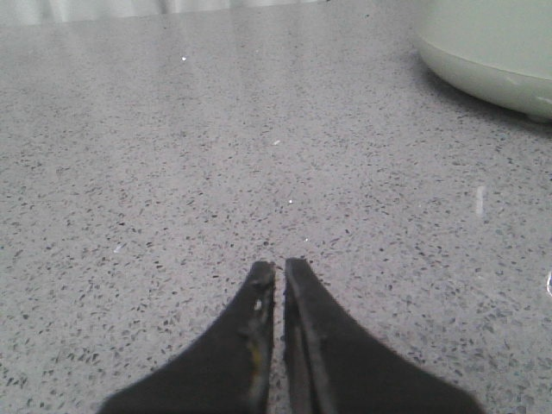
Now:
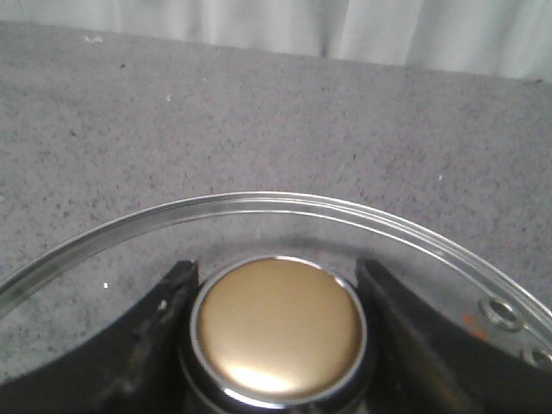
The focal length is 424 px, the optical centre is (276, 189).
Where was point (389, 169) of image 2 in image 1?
[219, 53]
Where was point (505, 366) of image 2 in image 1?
on the gripper
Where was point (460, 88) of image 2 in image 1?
[272, 12]
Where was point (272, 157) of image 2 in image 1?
[127, 63]
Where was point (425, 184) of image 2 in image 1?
[246, 54]
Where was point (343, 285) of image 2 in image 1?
moved
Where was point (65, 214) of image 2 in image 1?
out of view
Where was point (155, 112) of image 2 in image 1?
[20, 61]
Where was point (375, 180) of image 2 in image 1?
[209, 59]
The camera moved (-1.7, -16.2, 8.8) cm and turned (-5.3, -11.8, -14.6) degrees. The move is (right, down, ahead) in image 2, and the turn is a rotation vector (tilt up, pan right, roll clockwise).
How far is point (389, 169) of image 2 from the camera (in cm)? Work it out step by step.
Same point in image 1: (219, 53)
Lens distortion: small
Without the rotation = (219, 53) rotated by (5.3, 11.8, 14.6) degrees = (348, 9)
Parallax in y = 9 − 169 = -160 px
Pixels from centre = 9 − 189 = -180 px
Depth = (focal length × move down − pixels from centre × move ahead) / parallax = (424 × (-16.2) − (-180) × 8.8) / (-160) = (-6868.8 − (-1584)) / (-160) = -5284.8 / (-160) = 33.0 cm
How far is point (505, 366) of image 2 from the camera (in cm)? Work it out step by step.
Same point in image 1: it moves with the camera, so can't triangulate
Estimated depth ≈ 6.4 cm
